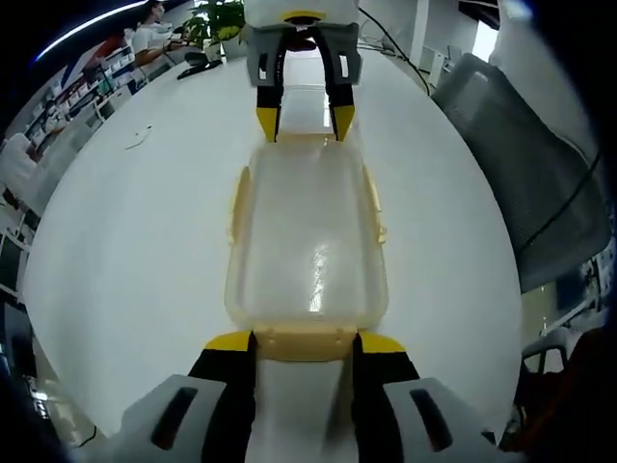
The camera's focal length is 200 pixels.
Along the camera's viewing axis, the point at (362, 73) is 34.8 centimetres out.
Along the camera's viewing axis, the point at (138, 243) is 16.0 centimetres out.
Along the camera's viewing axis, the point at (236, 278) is 14.5 centimetres out.
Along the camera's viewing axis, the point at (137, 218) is 17.5 centimetres out.
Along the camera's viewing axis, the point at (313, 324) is 11.4 centimetres out.
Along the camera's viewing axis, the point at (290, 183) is 18.2 centimetres out.
